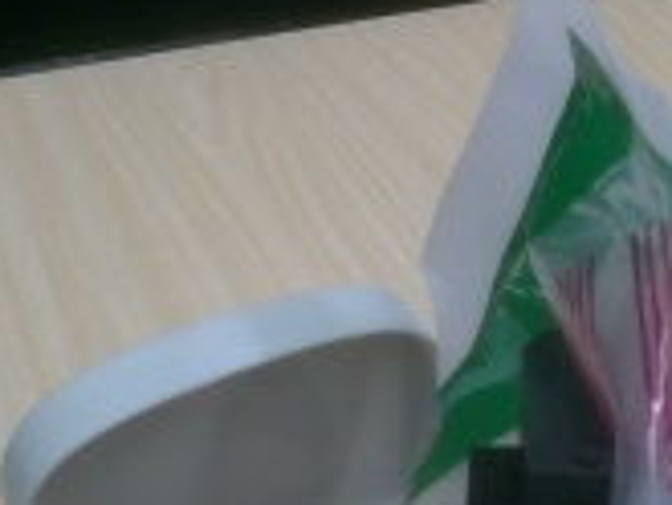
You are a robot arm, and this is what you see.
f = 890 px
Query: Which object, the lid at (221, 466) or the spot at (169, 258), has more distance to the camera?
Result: The spot at (169, 258) is farther.
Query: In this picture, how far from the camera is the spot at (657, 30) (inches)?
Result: Its depth is about 21.1 inches.
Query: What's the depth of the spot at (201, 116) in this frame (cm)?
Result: It's 45.8 centimetres away.
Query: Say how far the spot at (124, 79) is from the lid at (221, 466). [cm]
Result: Estimated: 36.2 centimetres.
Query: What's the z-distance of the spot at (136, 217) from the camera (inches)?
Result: It's 16.0 inches away.
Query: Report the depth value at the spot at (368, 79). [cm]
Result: 48.6 centimetres from the camera.
